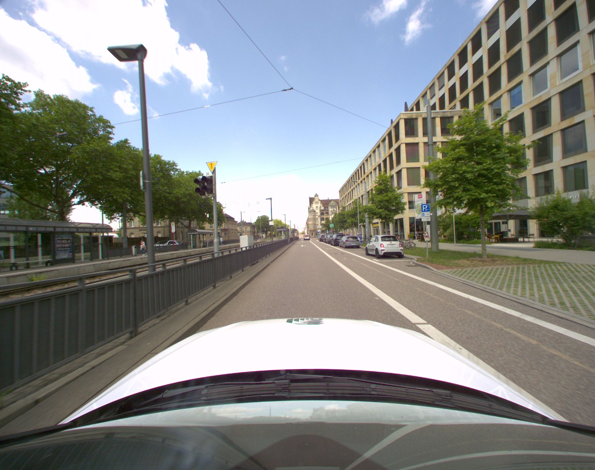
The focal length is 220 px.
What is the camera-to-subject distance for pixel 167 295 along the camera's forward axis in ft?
13.0

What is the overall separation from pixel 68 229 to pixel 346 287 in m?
19.1

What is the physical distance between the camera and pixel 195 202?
152 ft

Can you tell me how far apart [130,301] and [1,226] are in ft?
51.7

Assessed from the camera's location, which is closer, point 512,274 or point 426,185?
point 512,274

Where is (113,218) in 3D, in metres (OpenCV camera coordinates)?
(-33.63, -2.66, 39.89)

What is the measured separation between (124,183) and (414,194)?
34394 millimetres

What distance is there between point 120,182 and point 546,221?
1408 inches

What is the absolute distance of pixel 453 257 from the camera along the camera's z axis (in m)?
12.6

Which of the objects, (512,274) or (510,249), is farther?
(510,249)

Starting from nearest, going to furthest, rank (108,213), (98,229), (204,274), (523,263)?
(204,274) < (523,263) < (98,229) < (108,213)

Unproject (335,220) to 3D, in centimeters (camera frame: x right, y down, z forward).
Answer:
(769, -291, 5082)

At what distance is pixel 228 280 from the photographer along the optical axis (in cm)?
725

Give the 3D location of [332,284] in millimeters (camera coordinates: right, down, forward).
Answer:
(948, 1548, 6836)

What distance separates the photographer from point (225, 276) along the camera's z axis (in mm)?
6852

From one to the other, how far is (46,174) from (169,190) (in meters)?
17.7

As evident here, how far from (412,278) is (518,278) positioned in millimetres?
3042

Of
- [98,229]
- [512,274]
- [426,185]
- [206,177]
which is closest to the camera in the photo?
[206,177]

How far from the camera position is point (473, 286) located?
6.34m

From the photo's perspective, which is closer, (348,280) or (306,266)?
(348,280)

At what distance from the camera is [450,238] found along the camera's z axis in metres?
23.9

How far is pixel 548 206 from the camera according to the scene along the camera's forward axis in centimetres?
1375

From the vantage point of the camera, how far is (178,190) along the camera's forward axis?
3935cm
